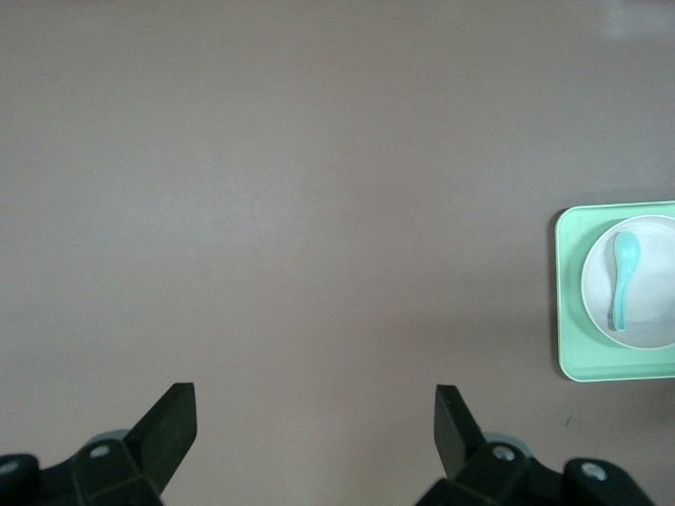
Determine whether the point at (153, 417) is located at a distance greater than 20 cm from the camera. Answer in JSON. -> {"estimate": false}
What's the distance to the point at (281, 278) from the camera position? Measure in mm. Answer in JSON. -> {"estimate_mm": 627}
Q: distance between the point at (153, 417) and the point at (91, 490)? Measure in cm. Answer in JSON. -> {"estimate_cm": 3.6}
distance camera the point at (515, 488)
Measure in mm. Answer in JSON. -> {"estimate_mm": 93}
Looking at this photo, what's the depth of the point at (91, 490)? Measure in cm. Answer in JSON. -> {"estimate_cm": 8.8}
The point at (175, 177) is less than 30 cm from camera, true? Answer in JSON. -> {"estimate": false}
